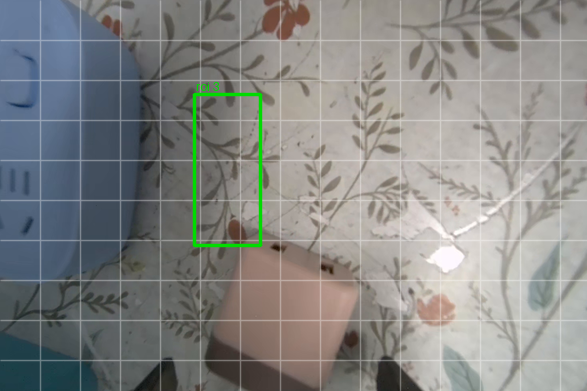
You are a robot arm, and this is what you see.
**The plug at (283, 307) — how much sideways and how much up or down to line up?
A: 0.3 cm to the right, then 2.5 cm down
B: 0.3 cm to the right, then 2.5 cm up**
B

